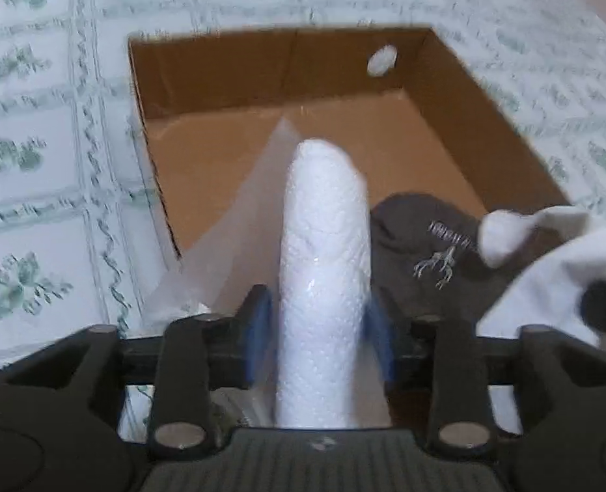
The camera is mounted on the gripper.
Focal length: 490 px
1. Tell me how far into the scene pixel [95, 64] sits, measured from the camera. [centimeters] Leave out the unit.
29.9
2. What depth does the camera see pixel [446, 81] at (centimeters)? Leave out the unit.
31.6
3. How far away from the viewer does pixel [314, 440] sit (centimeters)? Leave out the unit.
6.5
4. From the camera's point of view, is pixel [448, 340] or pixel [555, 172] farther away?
pixel [555, 172]
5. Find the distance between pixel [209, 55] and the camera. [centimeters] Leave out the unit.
26.0
